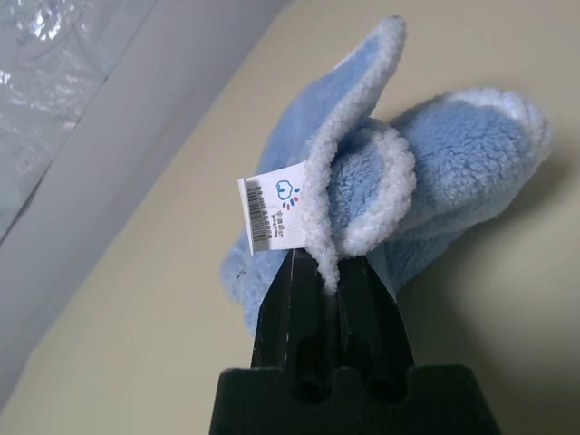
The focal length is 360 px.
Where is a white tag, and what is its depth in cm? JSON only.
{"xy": [275, 209], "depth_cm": 11.5}
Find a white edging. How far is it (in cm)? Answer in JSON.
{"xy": [328, 237], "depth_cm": 9.8}
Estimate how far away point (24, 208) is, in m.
0.773
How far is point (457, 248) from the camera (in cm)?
15.0
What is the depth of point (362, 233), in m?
0.096
